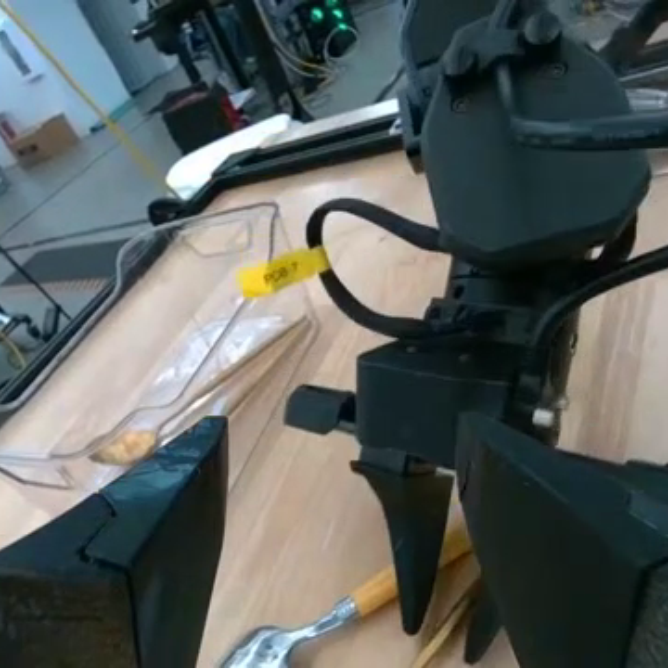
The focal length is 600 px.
Right now, the long yellowish handle at 373,594 is 0.210 m from the gripper tips.
